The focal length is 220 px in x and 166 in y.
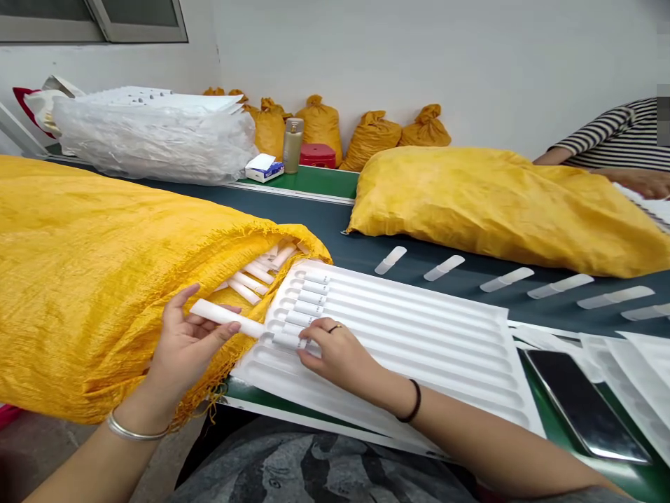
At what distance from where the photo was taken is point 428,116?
1955mm

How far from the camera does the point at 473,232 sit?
0.59 meters

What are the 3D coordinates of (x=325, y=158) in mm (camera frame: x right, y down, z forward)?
(-81, -903, 1635)

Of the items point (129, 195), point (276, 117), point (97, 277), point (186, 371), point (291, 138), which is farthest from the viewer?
point (276, 117)

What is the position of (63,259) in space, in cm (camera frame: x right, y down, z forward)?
(-46.1, 1.9, 28.1)

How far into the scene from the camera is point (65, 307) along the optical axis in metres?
0.25

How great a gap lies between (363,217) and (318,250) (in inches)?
7.64

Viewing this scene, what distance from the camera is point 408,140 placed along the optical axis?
85.96 inches

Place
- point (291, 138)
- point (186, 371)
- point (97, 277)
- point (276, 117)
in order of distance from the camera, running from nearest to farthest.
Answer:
point (186, 371) < point (97, 277) < point (291, 138) < point (276, 117)

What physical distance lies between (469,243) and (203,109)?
2.650 ft

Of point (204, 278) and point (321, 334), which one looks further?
point (204, 278)

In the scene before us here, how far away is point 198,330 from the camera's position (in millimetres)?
235

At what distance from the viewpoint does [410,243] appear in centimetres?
66.2

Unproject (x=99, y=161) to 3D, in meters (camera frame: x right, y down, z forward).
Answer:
(-0.716, -0.372, 0.533)

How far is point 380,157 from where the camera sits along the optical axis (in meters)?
0.71

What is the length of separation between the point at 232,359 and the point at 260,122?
197.9 cm

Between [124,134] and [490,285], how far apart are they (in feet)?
3.31

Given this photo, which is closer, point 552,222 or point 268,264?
point 268,264

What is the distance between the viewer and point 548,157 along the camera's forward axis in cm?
100.7

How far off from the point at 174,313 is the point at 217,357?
132 mm

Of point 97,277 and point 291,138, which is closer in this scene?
point 97,277

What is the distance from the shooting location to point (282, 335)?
336 millimetres

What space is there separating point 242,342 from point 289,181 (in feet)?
2.47
